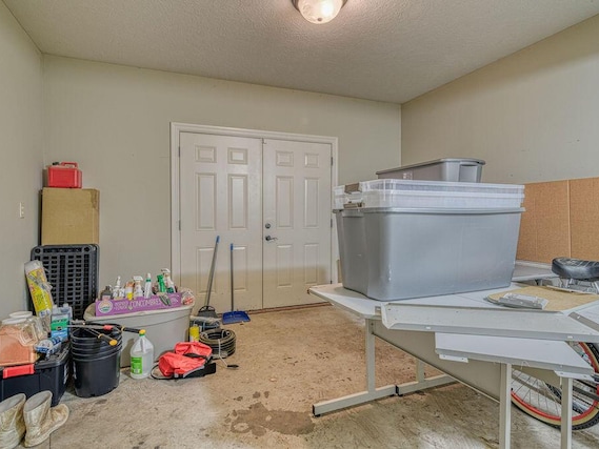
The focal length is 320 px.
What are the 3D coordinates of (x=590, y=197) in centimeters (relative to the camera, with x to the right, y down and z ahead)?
(218, -21, 253)

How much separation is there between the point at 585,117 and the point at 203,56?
10.8 feet

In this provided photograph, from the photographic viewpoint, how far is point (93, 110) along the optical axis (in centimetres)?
307

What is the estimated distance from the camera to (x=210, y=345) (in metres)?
2.55

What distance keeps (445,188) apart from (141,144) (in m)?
2.98

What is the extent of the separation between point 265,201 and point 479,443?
9.42ft

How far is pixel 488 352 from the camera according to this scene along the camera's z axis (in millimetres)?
1006

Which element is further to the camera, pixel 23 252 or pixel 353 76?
pixel 353 76

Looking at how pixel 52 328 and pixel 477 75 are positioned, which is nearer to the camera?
pixel 52 328

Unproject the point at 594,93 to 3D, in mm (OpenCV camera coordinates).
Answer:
(2273, -1018, 2597)

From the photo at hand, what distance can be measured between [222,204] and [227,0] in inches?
76.8

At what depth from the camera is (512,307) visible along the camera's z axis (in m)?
1.30

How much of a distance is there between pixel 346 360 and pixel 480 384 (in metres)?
1.34

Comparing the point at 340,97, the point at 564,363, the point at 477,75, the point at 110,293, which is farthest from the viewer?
the point at 340,97

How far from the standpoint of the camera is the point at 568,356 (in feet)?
3.25

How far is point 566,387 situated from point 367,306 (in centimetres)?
80

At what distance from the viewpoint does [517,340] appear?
110cm

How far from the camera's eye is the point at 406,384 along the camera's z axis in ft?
6.75

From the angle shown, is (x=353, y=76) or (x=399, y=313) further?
(x=353, y=76)

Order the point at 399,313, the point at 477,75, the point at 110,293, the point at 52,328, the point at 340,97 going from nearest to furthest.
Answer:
the point at 399,313, the point at 52,328, the point at 110,293, the point at 477,75, the point at 340,97

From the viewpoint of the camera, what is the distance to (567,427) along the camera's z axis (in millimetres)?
1284

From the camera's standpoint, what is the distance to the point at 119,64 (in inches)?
124

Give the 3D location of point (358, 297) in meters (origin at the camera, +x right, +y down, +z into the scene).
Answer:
(0.26, 0.33, 1.47)
